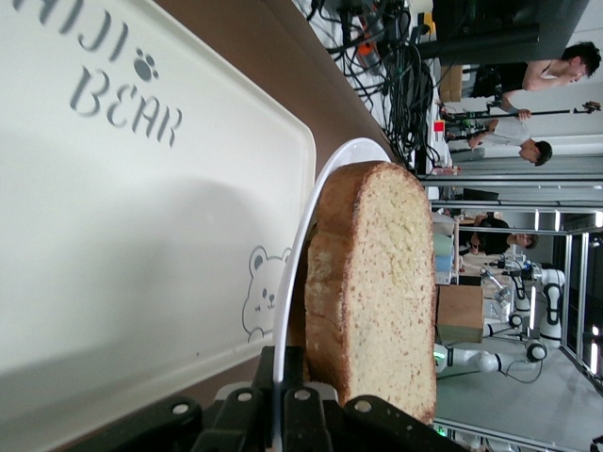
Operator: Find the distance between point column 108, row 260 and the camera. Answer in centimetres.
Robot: 22.2
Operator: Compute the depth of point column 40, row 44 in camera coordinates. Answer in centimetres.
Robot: 18.2
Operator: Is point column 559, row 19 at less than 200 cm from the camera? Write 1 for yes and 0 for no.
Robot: 1
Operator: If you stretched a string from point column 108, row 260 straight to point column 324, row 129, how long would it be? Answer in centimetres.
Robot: 38.9
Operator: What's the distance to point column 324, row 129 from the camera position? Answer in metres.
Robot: 0.540
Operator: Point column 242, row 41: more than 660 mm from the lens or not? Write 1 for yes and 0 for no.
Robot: 0
